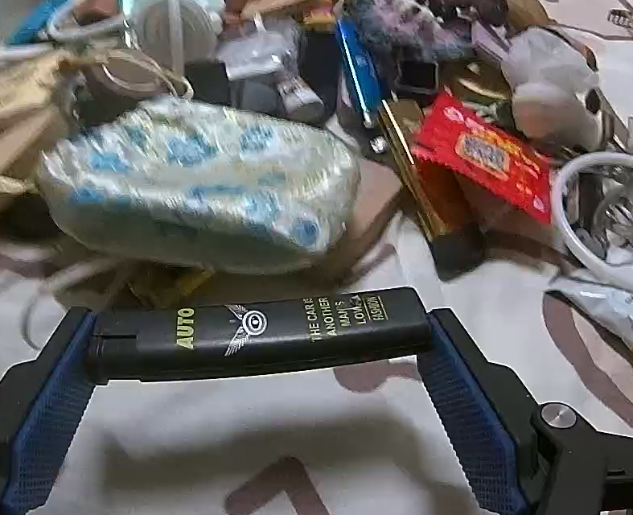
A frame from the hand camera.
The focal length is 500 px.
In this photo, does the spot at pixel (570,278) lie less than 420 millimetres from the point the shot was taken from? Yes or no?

yes

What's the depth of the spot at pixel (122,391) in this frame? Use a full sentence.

The estimated depth of the spot at pixel (122,391) from the camera is 139 millimetres.

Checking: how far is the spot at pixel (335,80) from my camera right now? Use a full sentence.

Measured from the camera, the spot at pixel (335,80) is 273 millimetres away.

